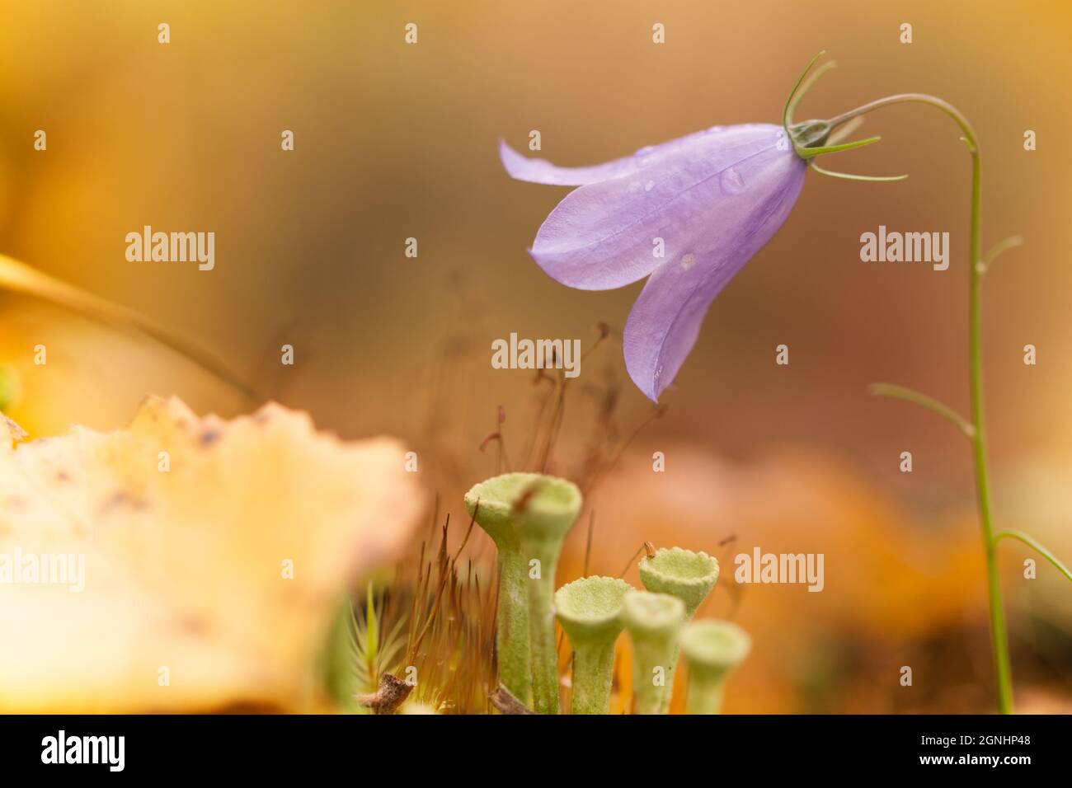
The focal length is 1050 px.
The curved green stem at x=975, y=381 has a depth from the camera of 6.6 centimetres.
